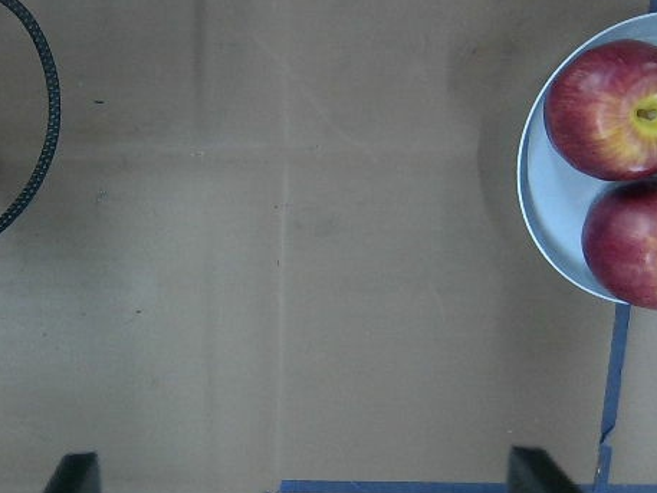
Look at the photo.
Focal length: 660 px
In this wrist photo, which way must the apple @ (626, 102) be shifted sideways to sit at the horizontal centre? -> Left.
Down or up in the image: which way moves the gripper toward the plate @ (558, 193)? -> Up.
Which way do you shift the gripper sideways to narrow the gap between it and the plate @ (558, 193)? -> Right.
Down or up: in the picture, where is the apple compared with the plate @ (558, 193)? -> Up.
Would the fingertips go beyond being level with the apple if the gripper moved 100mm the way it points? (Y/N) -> N.
